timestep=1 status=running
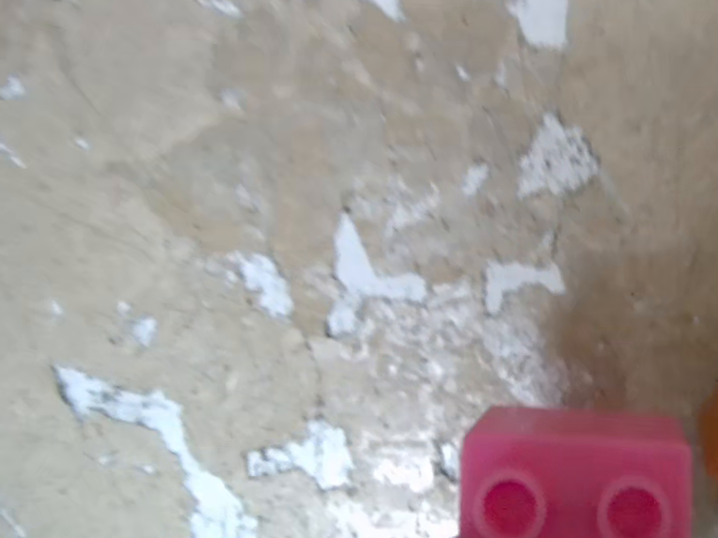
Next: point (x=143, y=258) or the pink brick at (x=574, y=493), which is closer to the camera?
The pink brick at (x=574, y=493)
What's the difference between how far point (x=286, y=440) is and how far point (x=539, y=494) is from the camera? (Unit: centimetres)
6.2 cm
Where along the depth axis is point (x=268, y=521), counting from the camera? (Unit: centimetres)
14.9 cm
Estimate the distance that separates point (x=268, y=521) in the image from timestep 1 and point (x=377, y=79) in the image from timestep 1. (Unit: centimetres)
8.9 cm
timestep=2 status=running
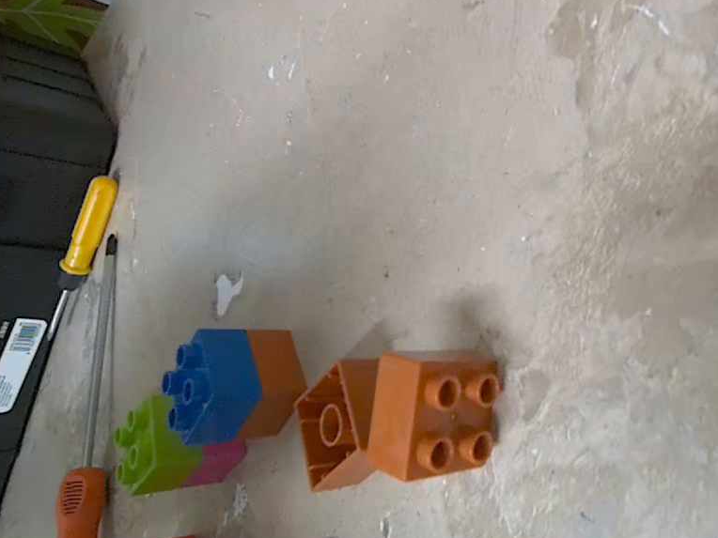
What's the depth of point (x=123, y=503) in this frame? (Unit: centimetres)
45.8 cm
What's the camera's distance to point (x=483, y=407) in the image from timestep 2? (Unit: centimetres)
19.7 cm
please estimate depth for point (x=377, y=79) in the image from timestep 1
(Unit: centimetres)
12.4 cm
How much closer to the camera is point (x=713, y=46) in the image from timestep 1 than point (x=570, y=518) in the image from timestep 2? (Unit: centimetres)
7.6 cm
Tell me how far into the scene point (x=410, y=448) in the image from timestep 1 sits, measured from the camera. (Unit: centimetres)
13.3 cm
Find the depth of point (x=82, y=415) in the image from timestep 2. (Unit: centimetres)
54.4 cm
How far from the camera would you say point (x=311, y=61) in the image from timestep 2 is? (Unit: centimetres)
32.4 cm
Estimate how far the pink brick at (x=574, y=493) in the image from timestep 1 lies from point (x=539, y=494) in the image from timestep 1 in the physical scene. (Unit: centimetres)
0.5 cm
